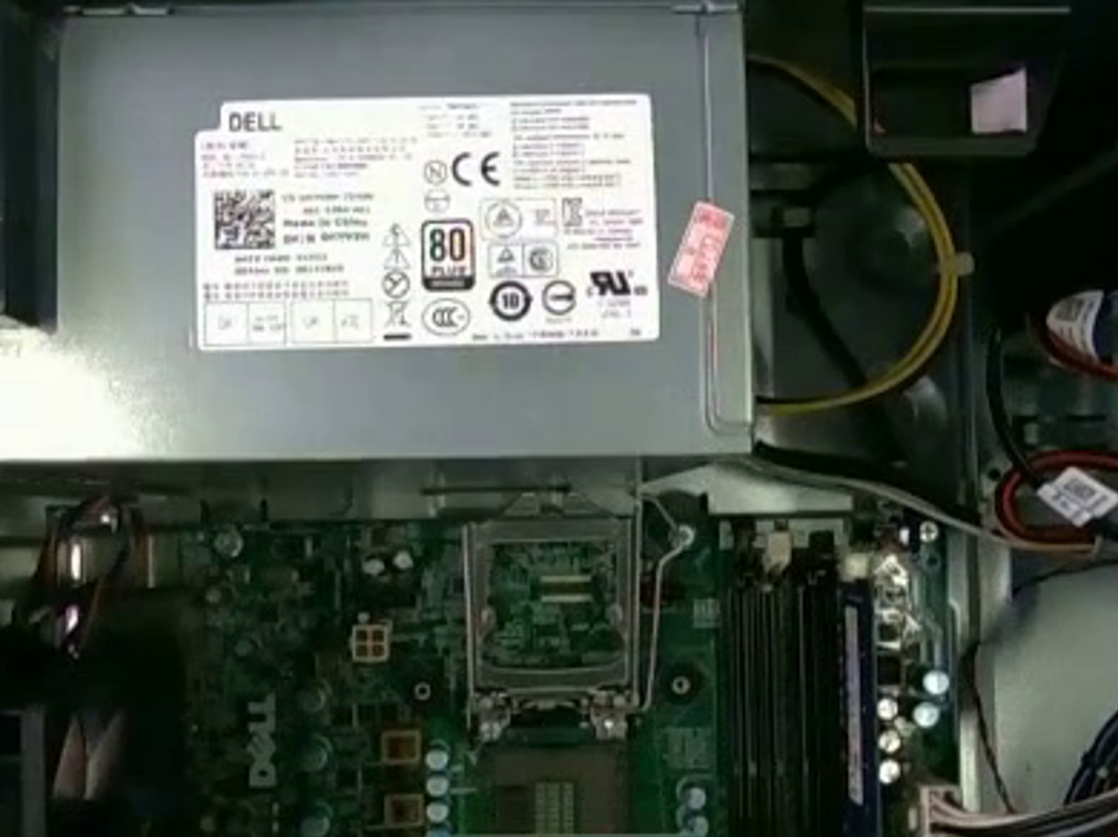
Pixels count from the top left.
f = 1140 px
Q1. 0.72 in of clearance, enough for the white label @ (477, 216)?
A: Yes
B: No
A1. B

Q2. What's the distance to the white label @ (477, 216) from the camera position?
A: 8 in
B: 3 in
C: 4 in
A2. A

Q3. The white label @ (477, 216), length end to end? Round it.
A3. 3 in

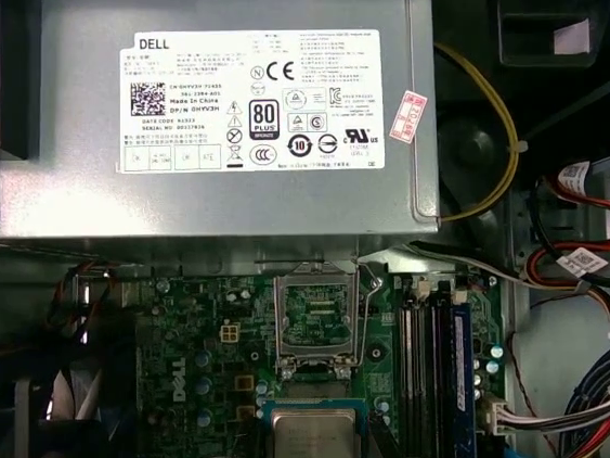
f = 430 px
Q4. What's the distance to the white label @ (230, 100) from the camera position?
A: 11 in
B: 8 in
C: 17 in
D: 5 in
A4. D

